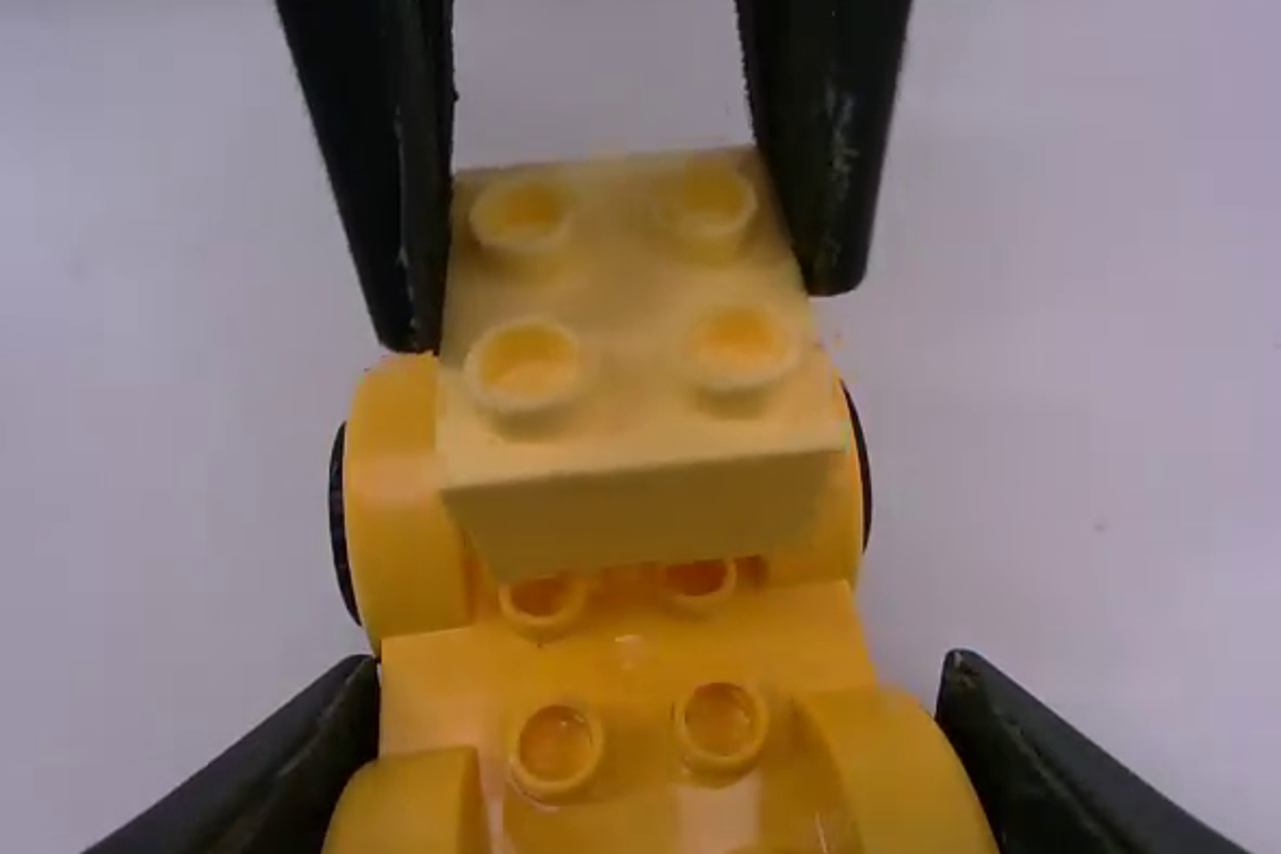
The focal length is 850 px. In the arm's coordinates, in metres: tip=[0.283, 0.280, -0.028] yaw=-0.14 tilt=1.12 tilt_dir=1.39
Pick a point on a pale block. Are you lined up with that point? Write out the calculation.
Pale block: pixel (627, 352)
Going straight down, the gripper lands at: (667, 705)
Error right in the image ≈ -0.005 m
Error up in the image ≈ 0.016 m
Image right, in the arm's axes = (cos(yaw), sin(yaw)) = (cos(-0.14), sin(-0.14)) = (0.990, -0.140)
Image up, in the arm's axes = (-sin(yaw), cos(yaw)) = (0.140, 0.990)
Move = error right × image right + error up × image up = -0.005 × (0.990, -0.140) + 0.016 × (0.140, 0.990) = (-0.003, 0.017) m
Target = tip + move = (0.283, 0.280) + (-0.003, 0.017) = (0.280, 0.297) m
Distance to move = √((-0.003)² + 0.017²) = 0.017 m
Lined up (within 0.02 m)? 0.017 < 0.02, so yes
